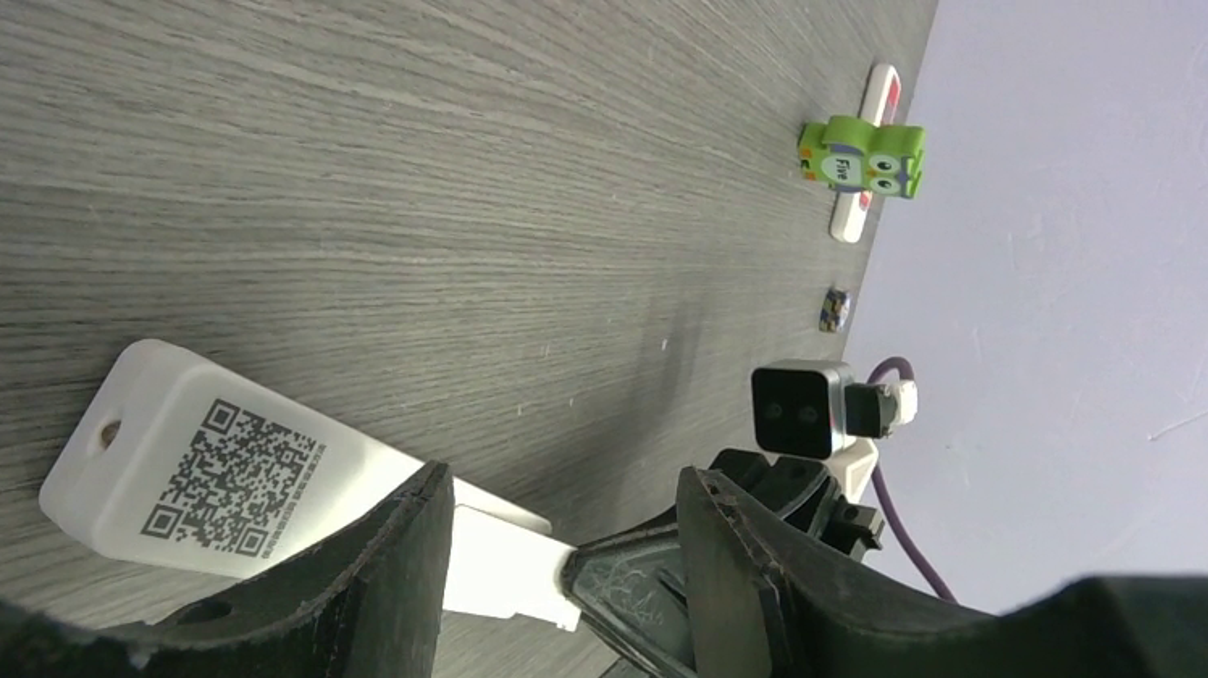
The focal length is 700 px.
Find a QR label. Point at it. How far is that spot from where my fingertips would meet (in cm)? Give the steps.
Where the fingertips would meet: at (574, 476), depth ≈ 14.9 cm
QR label: at (249, 460), depth ≈ 12.7 cm
Forward = object depth − fingertip depth = 12.7 − 14.9 = -2.2 cm
Right of the fingertips ≈ -5.9 cm
Down from the fingertips ≈ -0.5 cm
Distance = √(forward² + right² + down²) = √((-2.2)² + (-5.9)² + (-0.5)²) = 6.3 cm
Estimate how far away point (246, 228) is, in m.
0.137
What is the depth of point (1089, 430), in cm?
71.3
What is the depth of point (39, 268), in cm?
10.9
